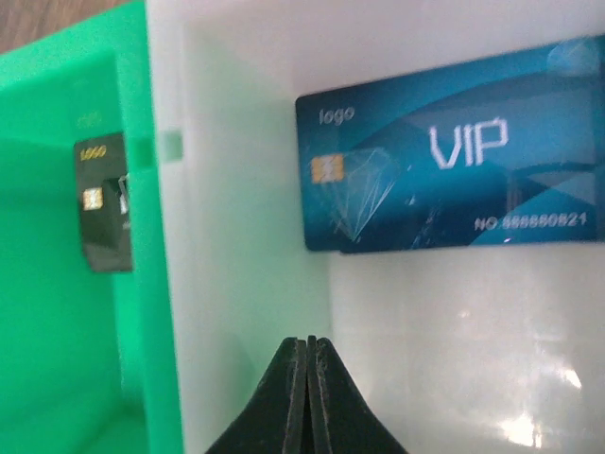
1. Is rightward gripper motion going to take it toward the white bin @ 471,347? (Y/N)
Y
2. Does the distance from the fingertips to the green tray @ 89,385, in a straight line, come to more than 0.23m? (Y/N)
N
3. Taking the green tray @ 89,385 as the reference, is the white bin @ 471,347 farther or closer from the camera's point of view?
closer
